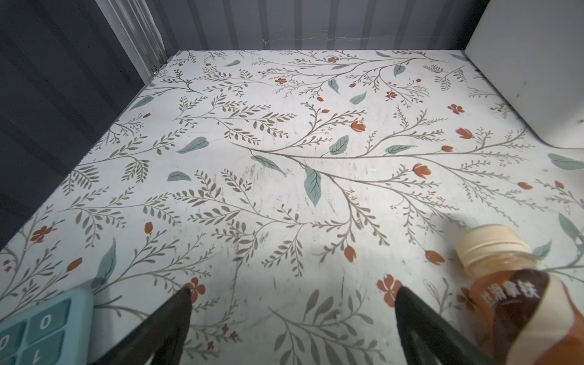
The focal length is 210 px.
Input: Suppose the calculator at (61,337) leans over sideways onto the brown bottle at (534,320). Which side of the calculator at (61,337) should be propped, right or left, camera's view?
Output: Right
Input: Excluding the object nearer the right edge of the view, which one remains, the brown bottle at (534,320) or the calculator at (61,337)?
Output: The calculator
